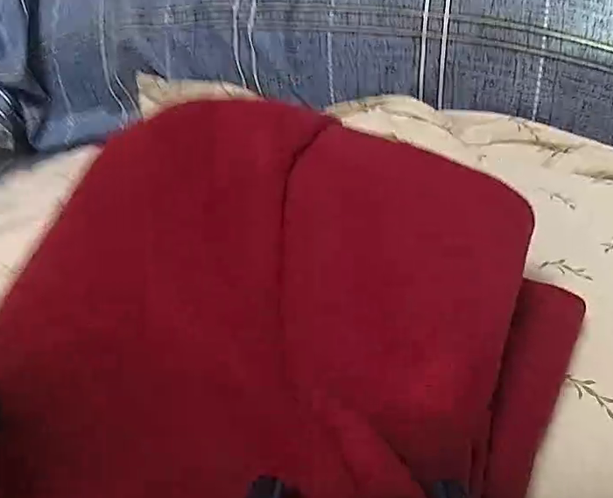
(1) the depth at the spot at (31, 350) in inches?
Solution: 6.3in
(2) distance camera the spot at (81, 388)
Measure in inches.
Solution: 5.7in
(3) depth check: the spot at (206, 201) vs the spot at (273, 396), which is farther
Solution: The spot at (206, 201)
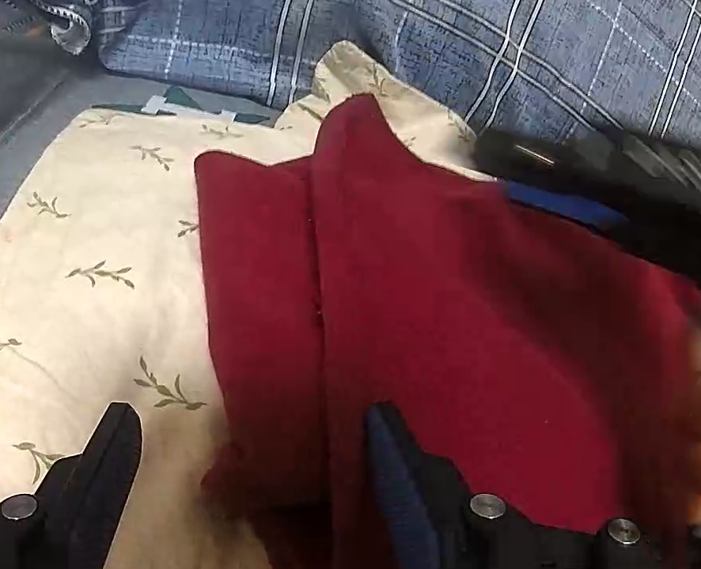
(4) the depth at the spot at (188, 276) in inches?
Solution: 7.0in
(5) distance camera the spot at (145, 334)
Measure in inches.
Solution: 6.1in
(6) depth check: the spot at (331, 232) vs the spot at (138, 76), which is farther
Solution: The spot at (138, 76)
